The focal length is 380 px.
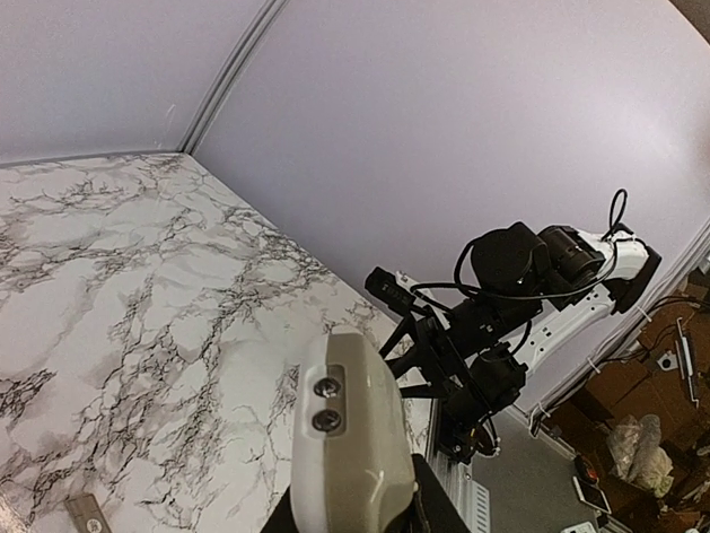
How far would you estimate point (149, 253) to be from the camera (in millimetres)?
457

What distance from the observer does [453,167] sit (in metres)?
0.693

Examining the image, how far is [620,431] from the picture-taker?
1.511 meters

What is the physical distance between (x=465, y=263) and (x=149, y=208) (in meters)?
0.559

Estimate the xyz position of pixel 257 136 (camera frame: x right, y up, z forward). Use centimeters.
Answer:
(-20.9, 28.1, 77.2)

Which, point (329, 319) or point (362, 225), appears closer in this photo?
point (329, 319)

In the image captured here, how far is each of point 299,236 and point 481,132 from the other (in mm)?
426

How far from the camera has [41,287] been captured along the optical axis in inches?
11.77

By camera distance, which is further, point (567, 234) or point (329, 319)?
point (329, 319)

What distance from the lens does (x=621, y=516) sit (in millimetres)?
1686

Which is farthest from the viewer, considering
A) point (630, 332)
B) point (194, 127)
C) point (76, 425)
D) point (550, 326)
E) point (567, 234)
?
point (194, 127)

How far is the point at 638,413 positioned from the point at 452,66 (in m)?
2.427

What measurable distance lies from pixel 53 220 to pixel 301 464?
0.492 m

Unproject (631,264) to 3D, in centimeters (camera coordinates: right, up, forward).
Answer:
(38.5, 0.4, 43.5)

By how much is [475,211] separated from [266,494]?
600 millimetres

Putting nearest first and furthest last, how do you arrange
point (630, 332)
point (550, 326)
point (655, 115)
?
point (550, 326)
point (655, 115)
point (630, 332)

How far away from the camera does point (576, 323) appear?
50.5cm

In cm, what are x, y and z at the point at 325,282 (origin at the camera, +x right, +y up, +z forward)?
(-5.5, -3.1, 71.3)

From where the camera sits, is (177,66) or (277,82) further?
(277,82)

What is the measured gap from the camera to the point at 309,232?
31.32 inches

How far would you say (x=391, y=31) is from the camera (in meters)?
0.651

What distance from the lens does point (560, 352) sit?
740mm

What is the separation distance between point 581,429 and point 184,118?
2.374m
